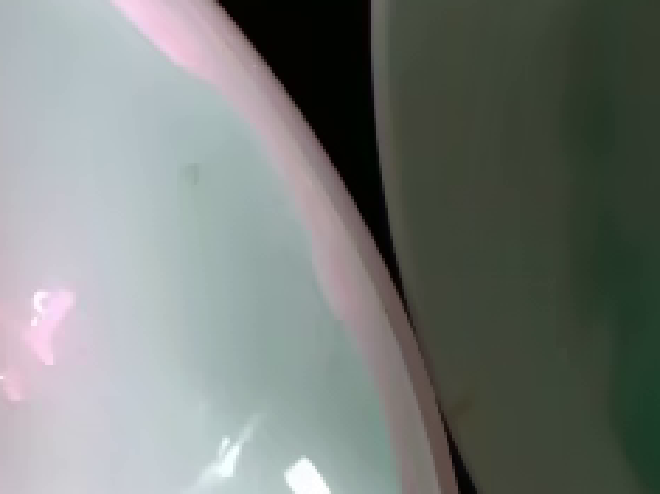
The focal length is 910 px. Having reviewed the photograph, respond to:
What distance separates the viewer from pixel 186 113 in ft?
0.323

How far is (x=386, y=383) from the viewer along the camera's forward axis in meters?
0.095

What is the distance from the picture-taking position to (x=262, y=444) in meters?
0.102

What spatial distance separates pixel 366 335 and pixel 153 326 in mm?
25

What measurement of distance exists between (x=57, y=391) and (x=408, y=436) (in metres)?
0.043

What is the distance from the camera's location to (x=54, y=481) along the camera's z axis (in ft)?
0.371

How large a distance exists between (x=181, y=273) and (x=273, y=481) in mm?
25

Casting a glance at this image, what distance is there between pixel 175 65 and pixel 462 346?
0.041 m

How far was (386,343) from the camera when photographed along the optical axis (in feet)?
0.310

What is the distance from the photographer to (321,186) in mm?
95

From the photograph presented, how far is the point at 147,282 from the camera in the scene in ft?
0.340

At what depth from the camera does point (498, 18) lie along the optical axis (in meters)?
0.088

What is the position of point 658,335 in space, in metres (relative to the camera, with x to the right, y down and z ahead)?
(0.034, 0.009, 0.090)

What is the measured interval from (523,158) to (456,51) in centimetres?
1.2

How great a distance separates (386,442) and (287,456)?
0.012 meters

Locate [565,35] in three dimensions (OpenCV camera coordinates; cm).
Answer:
(2.3, -2.0, 8.7)

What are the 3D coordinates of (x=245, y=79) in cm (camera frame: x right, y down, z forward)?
(-0.8, -1.7, 9.6)

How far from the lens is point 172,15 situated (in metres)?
0.097
